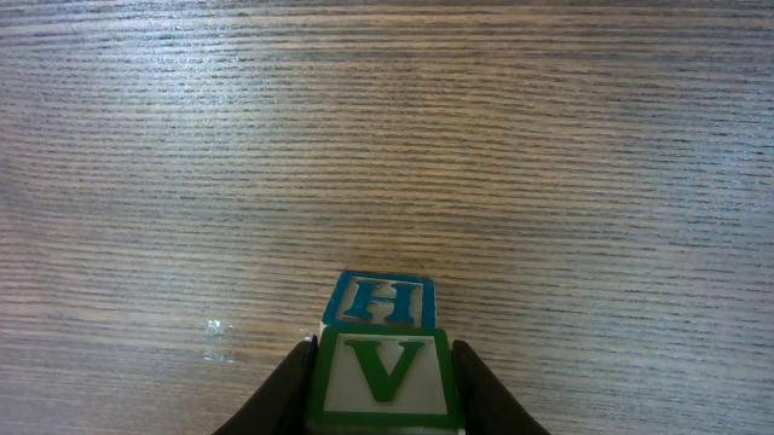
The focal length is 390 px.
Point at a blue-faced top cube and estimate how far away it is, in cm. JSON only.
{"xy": [382, 300], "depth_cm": 10.8}
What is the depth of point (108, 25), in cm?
10.8
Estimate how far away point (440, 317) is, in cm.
13.0
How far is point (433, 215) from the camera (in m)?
0.119
